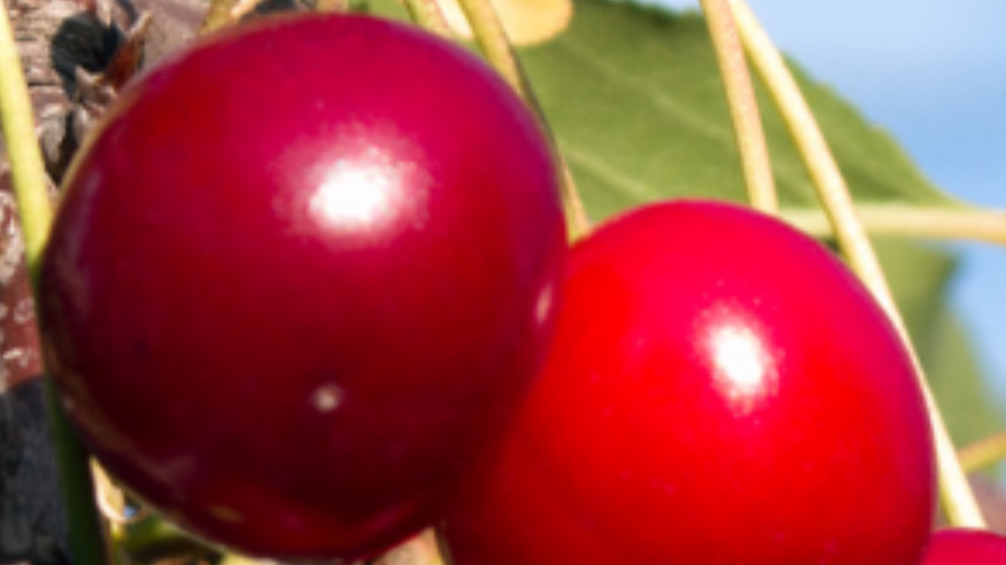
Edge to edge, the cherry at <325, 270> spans 0.8in.
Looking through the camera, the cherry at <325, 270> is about 6.4in away.
